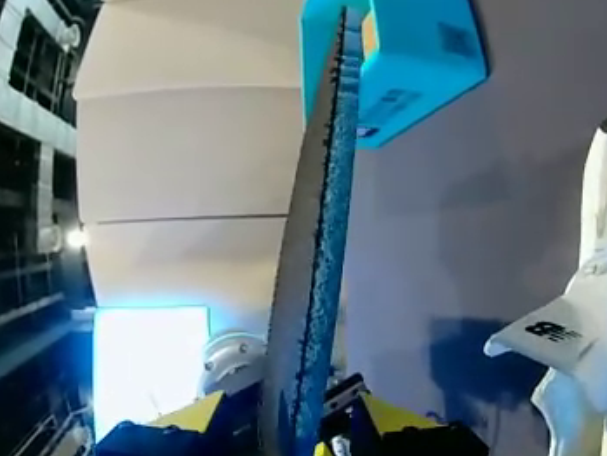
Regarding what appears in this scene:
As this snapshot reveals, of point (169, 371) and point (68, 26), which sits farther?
point (68, 26)

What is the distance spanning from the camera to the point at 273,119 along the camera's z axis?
177.2 centimetres

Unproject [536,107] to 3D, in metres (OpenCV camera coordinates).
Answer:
(0.228, -0.124, 0.294)

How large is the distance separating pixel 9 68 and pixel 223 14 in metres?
4.563

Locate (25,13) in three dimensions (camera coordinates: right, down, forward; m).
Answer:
(-4.299, -3.557, 3.769)

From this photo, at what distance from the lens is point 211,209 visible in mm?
1830

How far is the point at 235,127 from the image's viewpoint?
1.751m

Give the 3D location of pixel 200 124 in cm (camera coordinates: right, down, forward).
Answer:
(-50.2, -52.0, 171.7)

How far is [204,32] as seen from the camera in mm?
1745

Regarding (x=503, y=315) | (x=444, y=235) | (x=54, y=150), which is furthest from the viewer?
(x=54, y=150)

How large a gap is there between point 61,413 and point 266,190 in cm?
681.5

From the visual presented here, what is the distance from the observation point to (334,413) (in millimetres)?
195

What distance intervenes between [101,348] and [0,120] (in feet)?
15.441

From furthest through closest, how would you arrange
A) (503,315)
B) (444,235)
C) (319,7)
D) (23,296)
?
(23,296)
(319,7)
(444,235)
(503,315)

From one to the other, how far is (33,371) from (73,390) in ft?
4.499

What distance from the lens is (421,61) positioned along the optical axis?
34.8 centimetres

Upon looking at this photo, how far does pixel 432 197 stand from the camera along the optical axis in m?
0.508

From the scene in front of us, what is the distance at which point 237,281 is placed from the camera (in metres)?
1.925

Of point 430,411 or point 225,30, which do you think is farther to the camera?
point 225,30

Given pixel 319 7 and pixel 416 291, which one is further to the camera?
pixel 319 7

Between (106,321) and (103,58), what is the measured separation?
1415mm

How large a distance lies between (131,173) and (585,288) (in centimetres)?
190.3

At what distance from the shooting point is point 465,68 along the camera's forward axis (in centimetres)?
35.7
